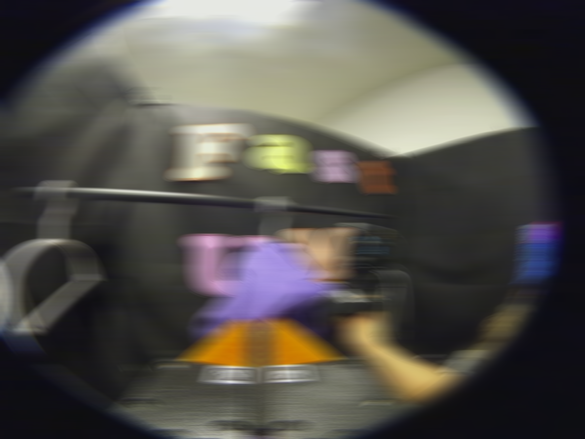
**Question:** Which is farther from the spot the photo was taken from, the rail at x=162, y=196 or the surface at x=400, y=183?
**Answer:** surface at x=400, y=183

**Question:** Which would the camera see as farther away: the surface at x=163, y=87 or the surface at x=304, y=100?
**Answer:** surface at x=304, y=100

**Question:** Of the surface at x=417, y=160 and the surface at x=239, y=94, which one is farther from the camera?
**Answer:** surface at x=239, y=94

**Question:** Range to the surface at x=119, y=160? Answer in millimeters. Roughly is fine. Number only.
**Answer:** 468

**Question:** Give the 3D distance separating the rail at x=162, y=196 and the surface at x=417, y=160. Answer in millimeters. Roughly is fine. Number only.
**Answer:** 1594

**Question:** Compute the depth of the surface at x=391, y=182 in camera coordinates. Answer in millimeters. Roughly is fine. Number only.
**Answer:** 1116

